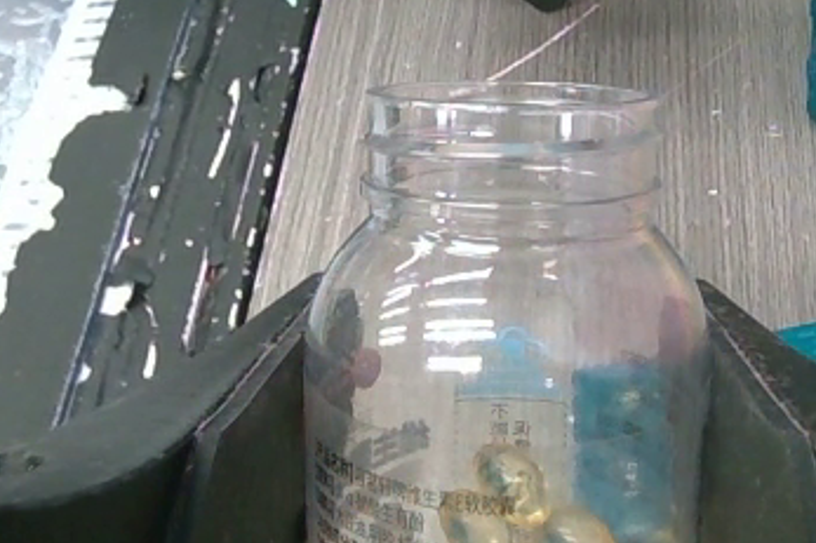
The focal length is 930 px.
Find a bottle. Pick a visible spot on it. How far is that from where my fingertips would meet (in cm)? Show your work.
Where the fingertips would meet: pixel (507, 297), depth ≈ 14.9 cm
Bottle: pixel (511, 363), depth ≈ 9.9 cm
Forward = object depth - fingertip depth = 9.9 - 14.9 = -5.0 cm
Right of the fingertips ≈ 0.1 cm
Down from the fingertips ≈ 0.1 cm
Total distance = sqrt(forward^2 + right^2 + down^2) = sqrt((-5.0)^2 + 0.1^2 + 0.1^2) = 5.0 cm
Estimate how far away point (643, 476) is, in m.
0.10
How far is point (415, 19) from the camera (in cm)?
40.5
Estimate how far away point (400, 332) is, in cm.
10.1
